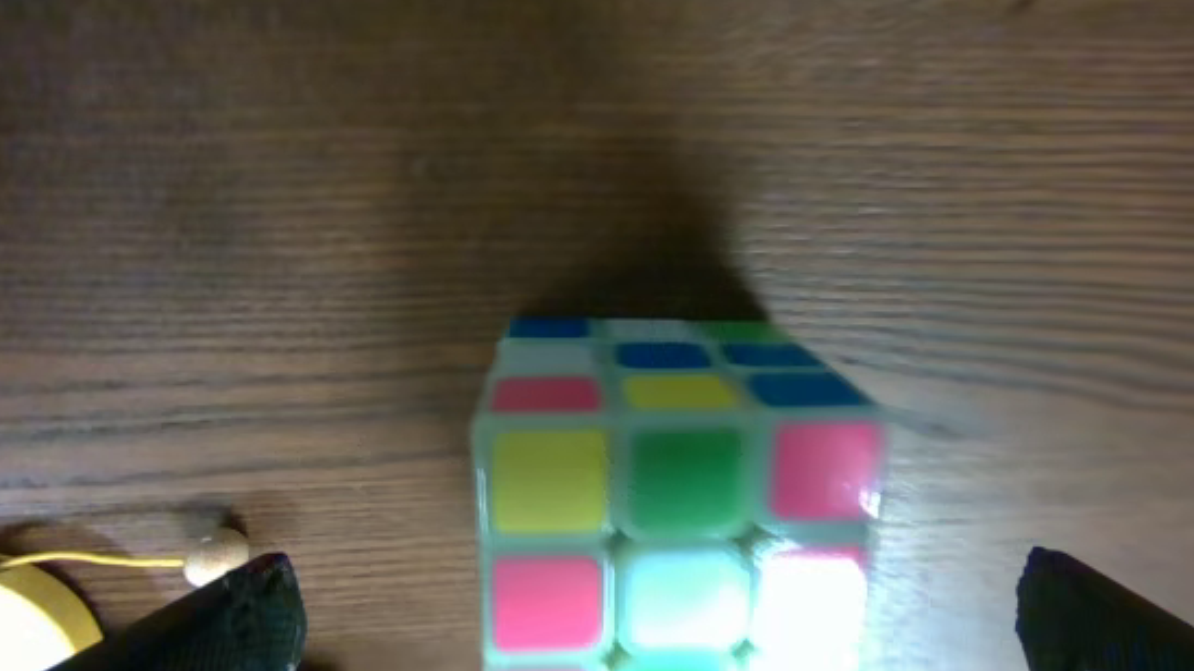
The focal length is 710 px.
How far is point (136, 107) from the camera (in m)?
0.13
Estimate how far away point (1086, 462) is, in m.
0.17
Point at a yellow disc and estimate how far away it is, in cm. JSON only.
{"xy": [22, 619], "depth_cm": 14.3}
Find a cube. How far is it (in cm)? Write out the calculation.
Position in the image: (680, 445)
Opposite edges: (480, 523), (868, 523)
Size in pixels = 868 − 480 = 388 px
True size ≈ 5.4 cm
Distance from the camera = focal length × true size ÷ size in pixels = 710 × 5.4 ÷ 388 = 9.9 cm
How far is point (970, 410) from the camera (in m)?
0.16
